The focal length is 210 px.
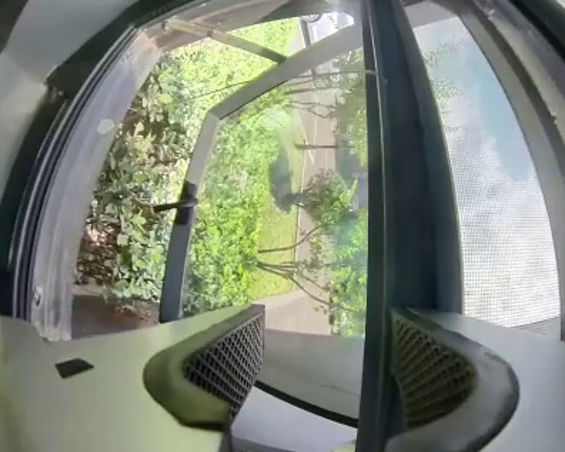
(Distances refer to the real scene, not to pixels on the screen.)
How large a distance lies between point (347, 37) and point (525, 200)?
44.8 centimetres

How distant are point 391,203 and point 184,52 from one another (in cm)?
91.6

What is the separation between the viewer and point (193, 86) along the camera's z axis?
28.09 inches

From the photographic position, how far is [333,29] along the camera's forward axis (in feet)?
1.157

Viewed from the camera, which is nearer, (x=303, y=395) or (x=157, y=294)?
(x=303, y=395)

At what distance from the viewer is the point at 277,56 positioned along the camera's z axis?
0.446m

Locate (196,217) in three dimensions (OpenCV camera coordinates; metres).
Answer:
(-0.246, -0.021, 0.619)

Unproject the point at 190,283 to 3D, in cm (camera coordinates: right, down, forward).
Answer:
(-25.3, 15.7, 59.2)

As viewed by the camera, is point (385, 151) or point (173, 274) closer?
point (385, 151)

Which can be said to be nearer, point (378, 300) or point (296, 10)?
point (378, 300)

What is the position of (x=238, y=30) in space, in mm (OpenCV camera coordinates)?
(-125, -453, 403)

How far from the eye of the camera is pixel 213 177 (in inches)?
24.28

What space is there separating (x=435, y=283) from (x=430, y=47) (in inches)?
16.13

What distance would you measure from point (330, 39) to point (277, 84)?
0.607ft

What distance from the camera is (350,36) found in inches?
13.36

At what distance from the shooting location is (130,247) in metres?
0.595

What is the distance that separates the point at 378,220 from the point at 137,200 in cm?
70.5

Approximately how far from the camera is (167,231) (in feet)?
2.270

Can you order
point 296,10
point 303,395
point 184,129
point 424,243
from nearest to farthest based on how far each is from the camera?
1. point 424,243
2. point 303,395
3. point 296,10
4. point 184,129

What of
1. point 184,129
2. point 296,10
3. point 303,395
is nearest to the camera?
point 303,395

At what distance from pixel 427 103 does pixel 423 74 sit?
0.075 feet

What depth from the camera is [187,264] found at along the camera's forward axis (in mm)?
605

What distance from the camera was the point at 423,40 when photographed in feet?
0.829
